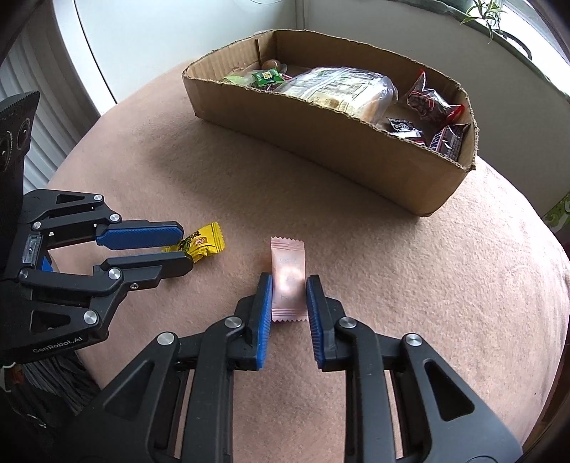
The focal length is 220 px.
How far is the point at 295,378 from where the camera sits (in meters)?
0.10

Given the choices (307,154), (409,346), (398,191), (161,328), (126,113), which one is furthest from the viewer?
(126,113)

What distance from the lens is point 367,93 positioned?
0.14 meters

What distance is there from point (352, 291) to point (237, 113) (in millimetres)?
161

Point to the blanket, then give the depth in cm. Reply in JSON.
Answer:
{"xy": [392, 256], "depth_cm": 13.6}

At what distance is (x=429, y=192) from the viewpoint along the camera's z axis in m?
0.12

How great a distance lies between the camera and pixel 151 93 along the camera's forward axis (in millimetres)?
274

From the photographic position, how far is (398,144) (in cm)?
10.3

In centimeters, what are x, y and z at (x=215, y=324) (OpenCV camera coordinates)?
(-2.8, 3.8, 7.6)

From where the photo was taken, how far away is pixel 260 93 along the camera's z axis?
0.13 m

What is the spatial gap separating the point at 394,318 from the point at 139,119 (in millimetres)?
364

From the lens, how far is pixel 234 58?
0.20 metres

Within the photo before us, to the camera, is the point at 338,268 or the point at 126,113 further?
the point at 126,113

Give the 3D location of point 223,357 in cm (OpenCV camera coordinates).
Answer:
(-2.1, 4.3, 6.0)

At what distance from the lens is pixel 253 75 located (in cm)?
18.5

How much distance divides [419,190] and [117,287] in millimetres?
184

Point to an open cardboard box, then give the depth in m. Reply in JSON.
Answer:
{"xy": [331, 132], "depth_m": 0.127}

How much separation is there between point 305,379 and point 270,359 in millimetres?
24

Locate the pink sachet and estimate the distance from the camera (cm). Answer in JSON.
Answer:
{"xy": [288, 281], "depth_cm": 12.0}

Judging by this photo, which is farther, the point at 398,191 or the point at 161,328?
the point at 398,191
